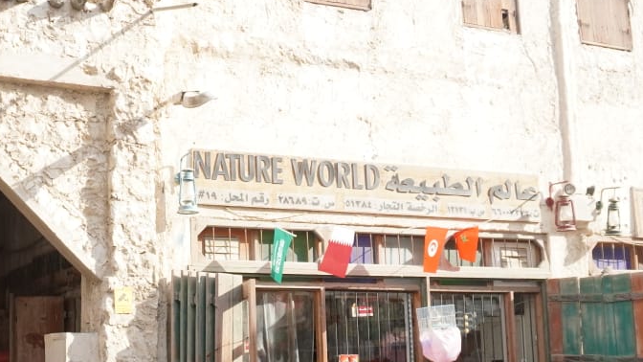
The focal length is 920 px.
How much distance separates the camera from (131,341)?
26.7 feet

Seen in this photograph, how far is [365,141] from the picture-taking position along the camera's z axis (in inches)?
396

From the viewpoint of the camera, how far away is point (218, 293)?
8244 millimetres

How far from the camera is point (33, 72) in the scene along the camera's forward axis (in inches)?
321

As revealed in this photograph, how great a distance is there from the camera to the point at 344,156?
388 inches

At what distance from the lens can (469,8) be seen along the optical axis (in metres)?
11.2

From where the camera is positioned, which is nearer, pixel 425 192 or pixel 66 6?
pixel 66 6

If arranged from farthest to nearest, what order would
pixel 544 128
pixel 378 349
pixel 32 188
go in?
1. pixel 544 128
2. pixel 378 349
3. pixel 32 188

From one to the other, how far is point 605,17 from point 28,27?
7379 millimetres

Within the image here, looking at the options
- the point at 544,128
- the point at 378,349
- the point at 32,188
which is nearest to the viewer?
the point at 32,188

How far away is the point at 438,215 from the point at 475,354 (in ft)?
5.22

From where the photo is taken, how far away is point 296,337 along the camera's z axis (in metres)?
8.95

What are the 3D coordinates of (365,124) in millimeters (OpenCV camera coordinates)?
(455, -609, 10105)

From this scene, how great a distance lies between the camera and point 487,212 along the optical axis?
1062 centimetres

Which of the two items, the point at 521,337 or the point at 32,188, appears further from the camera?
the point at 521,337

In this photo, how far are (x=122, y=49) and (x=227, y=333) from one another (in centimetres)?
286

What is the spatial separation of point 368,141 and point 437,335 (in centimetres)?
224

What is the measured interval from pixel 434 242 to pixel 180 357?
298 cm

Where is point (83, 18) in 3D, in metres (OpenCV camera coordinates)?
(-2.24, -1.53, 8.55)

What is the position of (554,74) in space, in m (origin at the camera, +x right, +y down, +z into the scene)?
(2.77, -1.27, 11.56)

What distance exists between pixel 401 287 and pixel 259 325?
5.70ft

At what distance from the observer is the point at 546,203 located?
36.3 feet

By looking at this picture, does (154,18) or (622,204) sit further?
(622,204)
